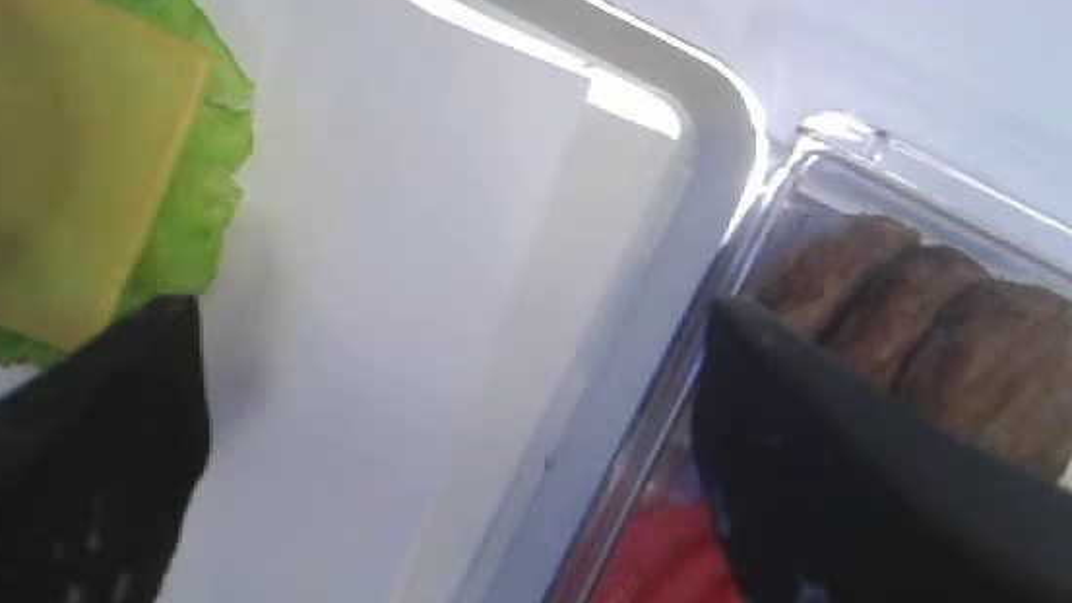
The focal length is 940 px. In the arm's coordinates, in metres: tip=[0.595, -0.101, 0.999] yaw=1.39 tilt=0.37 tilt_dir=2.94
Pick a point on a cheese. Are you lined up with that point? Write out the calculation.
Cheese: pixel (14, 115)
Where the gripper would land: (445, 250)
Offset right in the picture ≈ -0.106 m
Offset up in the picture ≈ 0.037 m
Picture right, in the arm's axes = (cos(yaw), sin(yaw)) = (cos(1.39), sin(1.39)) = (0.180, 0.984)
Picture up, in the arm's axes = (-sin(yaw), cos(yaw)) = (-0.984, 0.180)
Move = offset right × picture right + offset up × picture up = -0.106 × (0.180, 0.984) + 0.037 × (-0.984, 0.180) = (-0.055, -0.098) m
New position = tip + move = (0.595, -0.101) + (-0.055, -0.098) = (0.540, -0.199) m
Distance to move = √((-0.055)² + (-0.098)²) = 0.112 m
Lined up (within 0.02 m)? 0.112 ≥ 0.02, so no
